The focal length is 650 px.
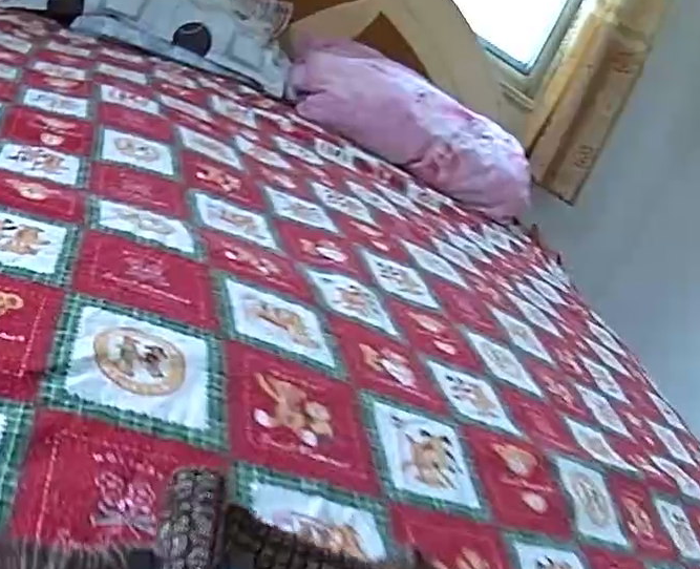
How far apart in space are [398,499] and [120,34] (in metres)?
1.14

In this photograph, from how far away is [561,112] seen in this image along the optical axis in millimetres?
1799

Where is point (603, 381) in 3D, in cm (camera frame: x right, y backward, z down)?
(36.1, -84.6, 11.8)

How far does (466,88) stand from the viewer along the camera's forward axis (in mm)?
1736

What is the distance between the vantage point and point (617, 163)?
6.675ft

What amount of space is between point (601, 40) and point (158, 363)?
181.6cm

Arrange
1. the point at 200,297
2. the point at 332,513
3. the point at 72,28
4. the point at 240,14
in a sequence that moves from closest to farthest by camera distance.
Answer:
the point at 332,513
the point at 200,297
the point at 72,28
the point at 240,14

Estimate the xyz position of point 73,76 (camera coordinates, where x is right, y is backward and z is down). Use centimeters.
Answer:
(-37.1, -82.5, -31.2)

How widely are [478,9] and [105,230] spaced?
167.7 cm

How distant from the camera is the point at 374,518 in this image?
1.045 ft

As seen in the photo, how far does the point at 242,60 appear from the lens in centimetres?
127.6

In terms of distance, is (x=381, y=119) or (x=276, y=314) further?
(x=381, y=119)

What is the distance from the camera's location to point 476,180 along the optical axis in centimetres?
139.7

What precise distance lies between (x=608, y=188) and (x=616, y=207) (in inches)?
3.22

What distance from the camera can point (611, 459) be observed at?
59.7cm

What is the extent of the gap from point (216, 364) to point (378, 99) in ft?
3.60

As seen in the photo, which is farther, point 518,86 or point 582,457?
point 518,86

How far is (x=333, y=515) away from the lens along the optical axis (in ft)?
0.99

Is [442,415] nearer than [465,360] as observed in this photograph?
Yes

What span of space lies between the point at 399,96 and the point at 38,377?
4.006ft

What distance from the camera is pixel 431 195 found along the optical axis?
1225mm

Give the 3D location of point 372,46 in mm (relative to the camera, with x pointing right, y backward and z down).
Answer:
(85, -1636, -632)

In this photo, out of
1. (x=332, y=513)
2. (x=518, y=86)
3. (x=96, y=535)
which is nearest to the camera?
(x=96, y=535)
